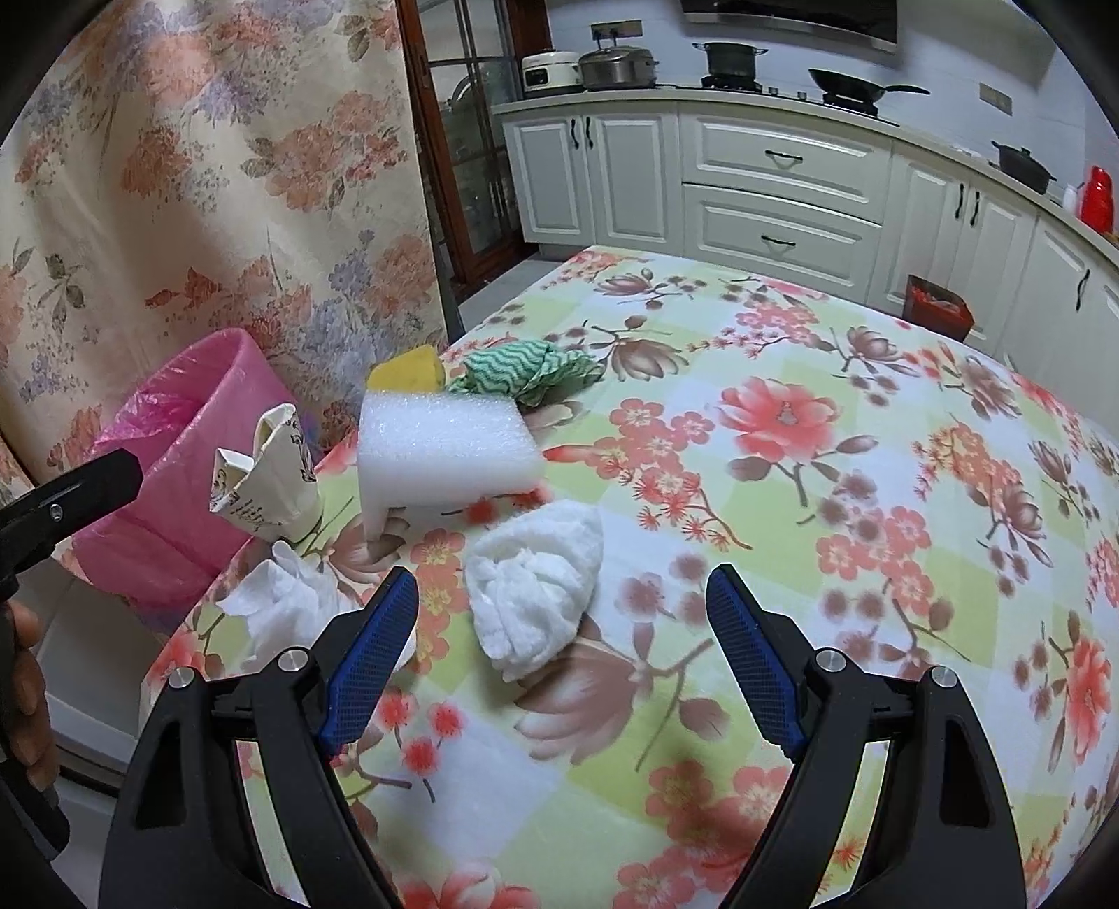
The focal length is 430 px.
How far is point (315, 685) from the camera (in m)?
0.066
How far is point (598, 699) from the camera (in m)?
0.148
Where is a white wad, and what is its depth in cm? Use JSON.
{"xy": [534, 593], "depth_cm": 14.3}
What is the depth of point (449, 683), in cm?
16.0
